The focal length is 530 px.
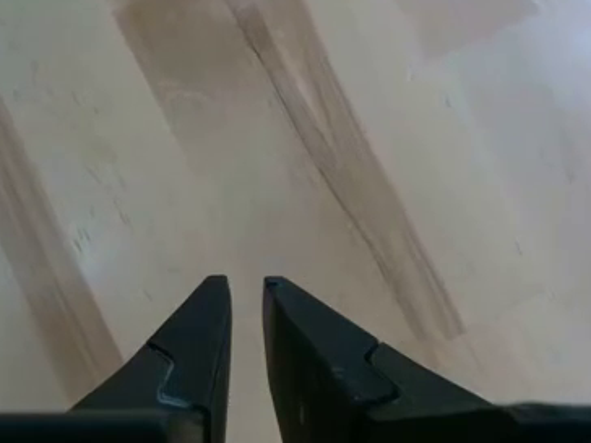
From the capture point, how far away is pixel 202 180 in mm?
166

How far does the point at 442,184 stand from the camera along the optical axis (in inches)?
7.18

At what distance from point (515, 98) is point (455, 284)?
66 millimetres

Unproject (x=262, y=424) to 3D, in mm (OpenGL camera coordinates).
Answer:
(-11, -62, -162)

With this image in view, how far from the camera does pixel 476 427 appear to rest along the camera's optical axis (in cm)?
4.4

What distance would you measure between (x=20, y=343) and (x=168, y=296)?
4.7 centimetres

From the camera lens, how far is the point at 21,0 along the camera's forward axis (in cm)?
15.9

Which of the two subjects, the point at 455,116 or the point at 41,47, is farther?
the point at 455,116

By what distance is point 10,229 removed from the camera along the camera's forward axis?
0.152 meters

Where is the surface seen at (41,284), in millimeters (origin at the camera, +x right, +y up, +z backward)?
(-78, -20, -152)

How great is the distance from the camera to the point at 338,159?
0.176m

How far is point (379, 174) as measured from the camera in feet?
0.585

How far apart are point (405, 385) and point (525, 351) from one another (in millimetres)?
130

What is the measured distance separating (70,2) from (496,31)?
14.3 cm

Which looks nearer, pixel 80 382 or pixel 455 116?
pixel 80 382

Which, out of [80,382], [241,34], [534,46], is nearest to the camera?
[80,382]

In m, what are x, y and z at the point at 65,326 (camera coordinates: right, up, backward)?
(-0.070, -0.032, -0.152)

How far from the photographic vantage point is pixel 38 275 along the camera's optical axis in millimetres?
152

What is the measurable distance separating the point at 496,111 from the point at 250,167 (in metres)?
0.085

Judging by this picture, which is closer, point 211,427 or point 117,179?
point 211,427

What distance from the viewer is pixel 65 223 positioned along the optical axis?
0.510 feet

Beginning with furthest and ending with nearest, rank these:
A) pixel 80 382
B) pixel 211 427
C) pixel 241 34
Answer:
1. pixel 241 34
2. pixel 80 382
3. pixel 211 427

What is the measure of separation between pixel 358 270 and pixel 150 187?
0.232 feet
